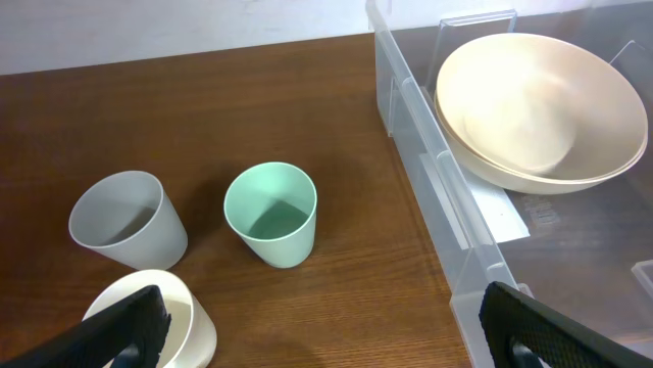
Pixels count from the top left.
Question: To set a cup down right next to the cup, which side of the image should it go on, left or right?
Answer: left

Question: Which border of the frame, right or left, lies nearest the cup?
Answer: left

